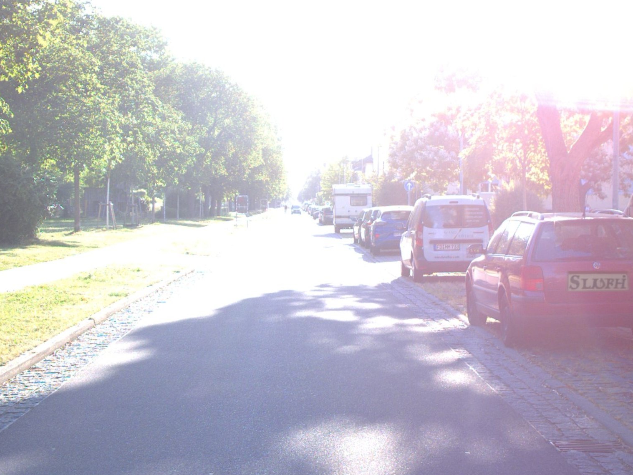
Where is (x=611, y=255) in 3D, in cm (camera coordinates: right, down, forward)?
(315, 19, 1524)

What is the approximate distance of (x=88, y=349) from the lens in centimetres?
1575

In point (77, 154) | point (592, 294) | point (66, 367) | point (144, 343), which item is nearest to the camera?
point (66, 367)

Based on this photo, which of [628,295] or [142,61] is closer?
[628,295]

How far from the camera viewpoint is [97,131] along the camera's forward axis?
148ft

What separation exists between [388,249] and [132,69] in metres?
15.9

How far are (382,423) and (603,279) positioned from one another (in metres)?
5.30

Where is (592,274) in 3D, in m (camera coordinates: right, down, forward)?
(2.91, 0.39, 15.05)

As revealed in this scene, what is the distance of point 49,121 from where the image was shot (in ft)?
145

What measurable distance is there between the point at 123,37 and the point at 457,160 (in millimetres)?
15682

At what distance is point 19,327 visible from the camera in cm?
1721

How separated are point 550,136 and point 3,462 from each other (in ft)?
151

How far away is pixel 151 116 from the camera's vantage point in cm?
5468

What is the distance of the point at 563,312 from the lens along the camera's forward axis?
49.3 feet

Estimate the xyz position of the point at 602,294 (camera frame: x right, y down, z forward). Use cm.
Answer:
(301, 60, 1508)

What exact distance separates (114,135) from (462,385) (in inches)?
1319

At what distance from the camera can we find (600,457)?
9.32 metres

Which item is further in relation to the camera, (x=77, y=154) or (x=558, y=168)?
(x=558, y=168)

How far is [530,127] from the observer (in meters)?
53.7

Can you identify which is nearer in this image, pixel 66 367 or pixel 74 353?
pixel 66 367

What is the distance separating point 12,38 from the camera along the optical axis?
23836 millimetres

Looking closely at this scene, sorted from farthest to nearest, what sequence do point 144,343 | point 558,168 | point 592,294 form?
point 558,168, point 144,343, point 592,294

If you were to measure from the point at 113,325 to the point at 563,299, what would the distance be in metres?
6.49
